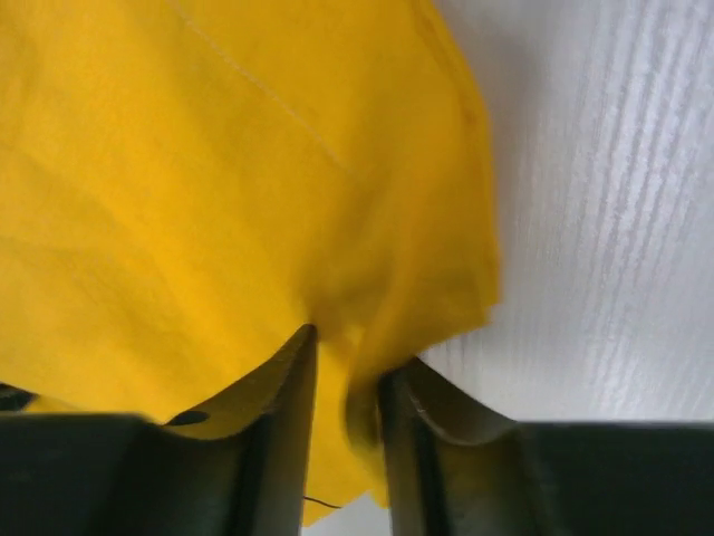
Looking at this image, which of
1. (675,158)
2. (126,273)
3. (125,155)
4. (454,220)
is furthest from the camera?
(126,273)

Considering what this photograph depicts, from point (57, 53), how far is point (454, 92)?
0.11m

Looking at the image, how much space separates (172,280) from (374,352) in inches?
3.34

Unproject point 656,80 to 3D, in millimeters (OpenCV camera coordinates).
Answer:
(59, -38, 85)

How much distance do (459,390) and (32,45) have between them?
0.484ft

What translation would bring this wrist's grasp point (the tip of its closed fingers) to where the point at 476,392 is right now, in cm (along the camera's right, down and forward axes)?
(4.5, 2.2, 0.2)

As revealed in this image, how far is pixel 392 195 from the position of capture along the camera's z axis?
0.12 metres

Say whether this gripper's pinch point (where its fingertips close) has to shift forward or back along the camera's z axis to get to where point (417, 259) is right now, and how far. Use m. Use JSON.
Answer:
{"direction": "back", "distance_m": 0.026}

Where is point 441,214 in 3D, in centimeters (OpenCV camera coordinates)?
(2.2, -1.5, 11.5)

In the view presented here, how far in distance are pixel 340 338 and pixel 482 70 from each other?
93mm

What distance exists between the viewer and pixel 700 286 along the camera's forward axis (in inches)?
4.16

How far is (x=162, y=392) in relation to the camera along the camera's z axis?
0.624 ft

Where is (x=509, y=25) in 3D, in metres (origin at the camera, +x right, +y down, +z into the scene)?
(0.031, -0.050, 0.088)

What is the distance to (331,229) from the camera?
0.422ft

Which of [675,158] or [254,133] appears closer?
[675,158]

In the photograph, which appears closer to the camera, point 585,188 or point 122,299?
point 585,188

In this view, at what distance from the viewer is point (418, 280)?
0.414 ft

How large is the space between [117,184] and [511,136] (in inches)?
4.84

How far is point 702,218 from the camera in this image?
9.7 centimetres

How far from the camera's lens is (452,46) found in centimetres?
9.4

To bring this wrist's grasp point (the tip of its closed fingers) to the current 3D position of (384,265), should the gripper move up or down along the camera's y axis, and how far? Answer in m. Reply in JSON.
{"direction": "up", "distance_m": 0.022}

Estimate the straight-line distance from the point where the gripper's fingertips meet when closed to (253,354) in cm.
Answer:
4.6

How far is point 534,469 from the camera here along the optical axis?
32 mm

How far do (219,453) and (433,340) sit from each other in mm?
101

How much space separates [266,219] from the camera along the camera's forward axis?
0.439 ft

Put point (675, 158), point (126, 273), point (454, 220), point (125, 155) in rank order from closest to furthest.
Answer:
point (675, 158) < point (454, 220) < point (125, 155) < point (126, 273)

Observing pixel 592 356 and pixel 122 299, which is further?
pixel 122 299
